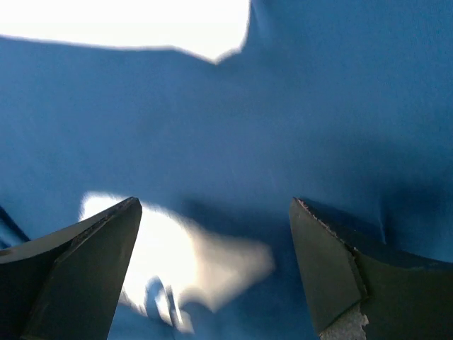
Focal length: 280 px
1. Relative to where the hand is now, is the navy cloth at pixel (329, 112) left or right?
Right.
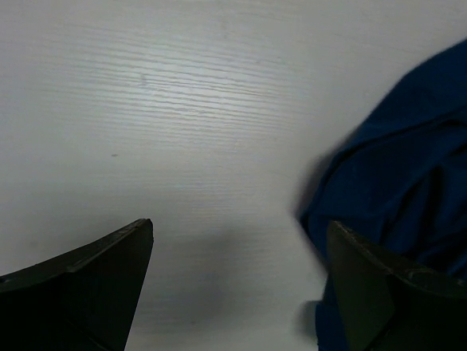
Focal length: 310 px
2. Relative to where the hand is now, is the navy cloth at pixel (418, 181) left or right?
Right.
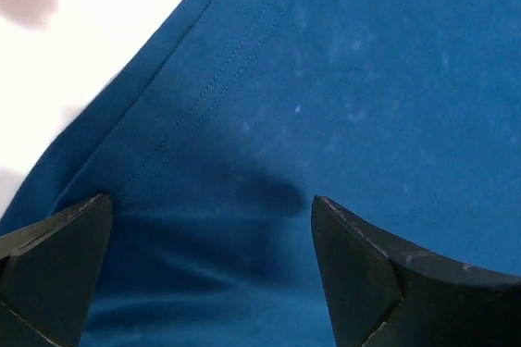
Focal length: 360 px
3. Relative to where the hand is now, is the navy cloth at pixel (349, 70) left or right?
Right.
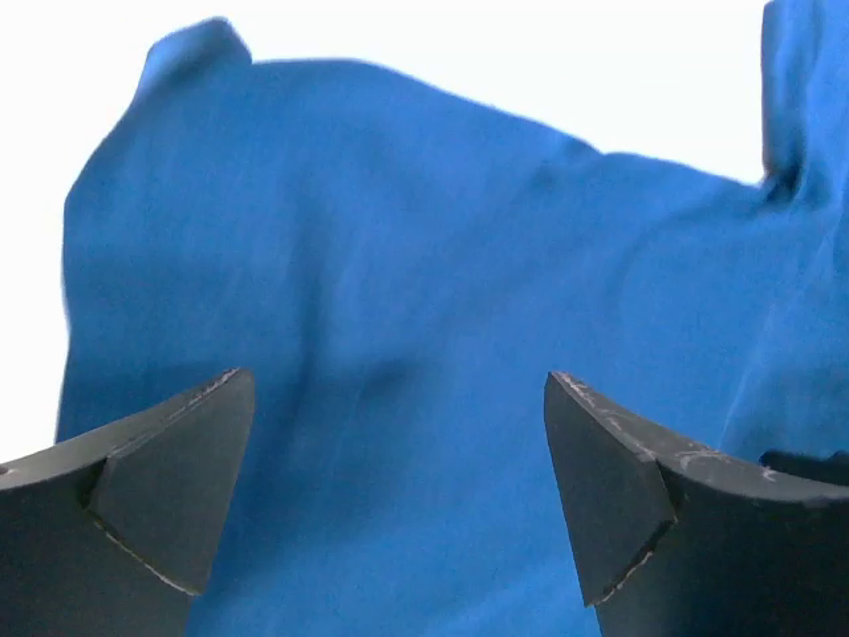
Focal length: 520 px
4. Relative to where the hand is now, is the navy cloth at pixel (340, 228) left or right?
Left.
